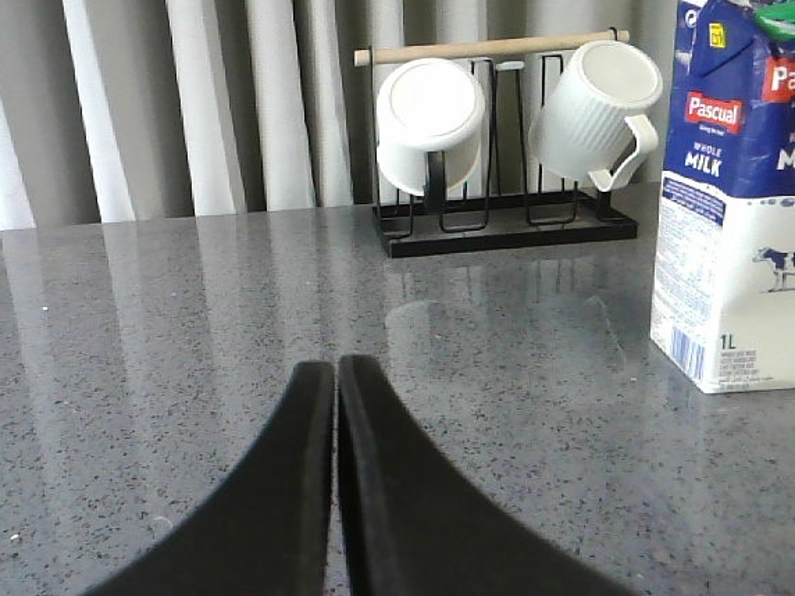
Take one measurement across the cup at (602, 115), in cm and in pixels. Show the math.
Physical span: about 9.2 cm
Edge pixels: (556, 87), (655, 147)
Span in the image = sqrt((655 - 556)^2 + (147 - 87)^2) = 116 px
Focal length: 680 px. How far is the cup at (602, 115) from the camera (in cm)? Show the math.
Depth = focal length * physical span / span in the image = 680 * 9.2 / 116 = 53.9 cm
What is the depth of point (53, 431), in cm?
37.3
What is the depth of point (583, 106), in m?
0.542
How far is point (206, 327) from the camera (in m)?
0.488
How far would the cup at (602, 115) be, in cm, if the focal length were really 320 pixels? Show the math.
Depth = focal length * physical span / span in the image = 320 * 9.2 / 116 = 25.4 cm
